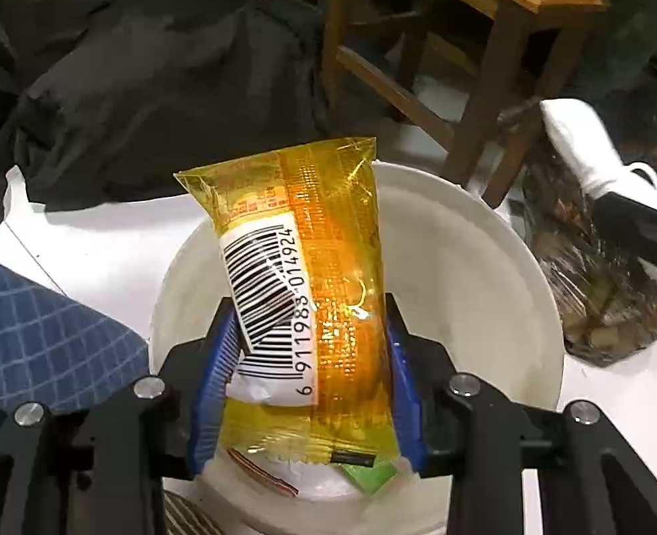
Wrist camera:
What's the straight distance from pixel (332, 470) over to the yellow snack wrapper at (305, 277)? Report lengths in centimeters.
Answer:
roughly 32.1 centimeters
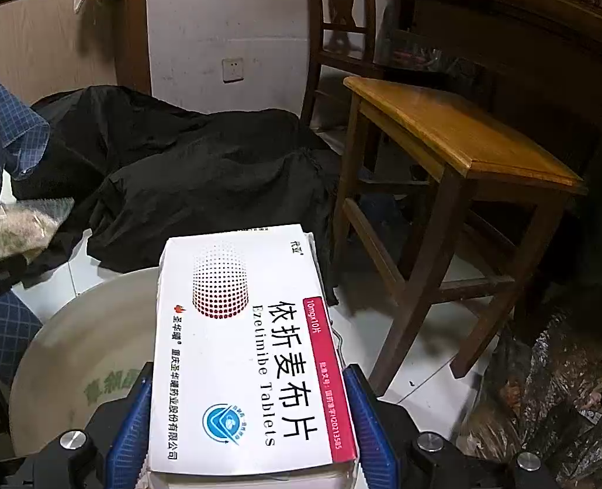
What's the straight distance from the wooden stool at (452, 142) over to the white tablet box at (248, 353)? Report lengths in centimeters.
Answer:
roughly 33.3 centimeters
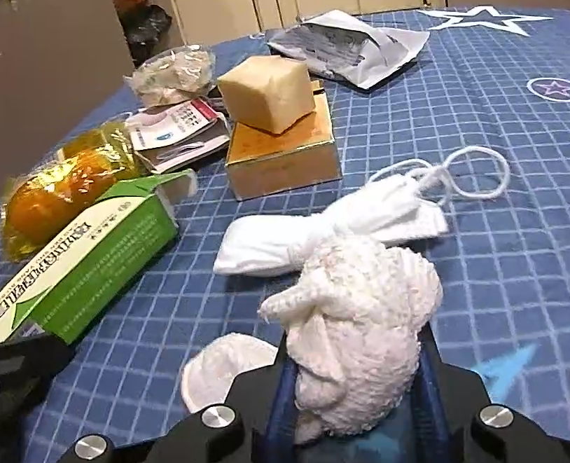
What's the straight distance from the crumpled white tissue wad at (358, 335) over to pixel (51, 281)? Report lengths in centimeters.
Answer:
roughly 13.1 centimeters
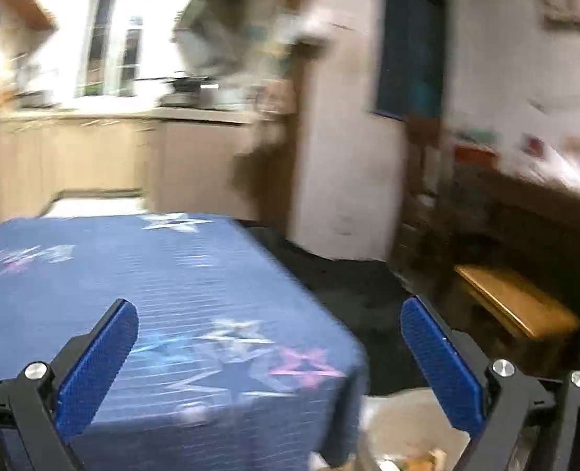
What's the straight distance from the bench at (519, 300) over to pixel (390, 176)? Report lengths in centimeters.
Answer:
roughly 110.0 centimeters
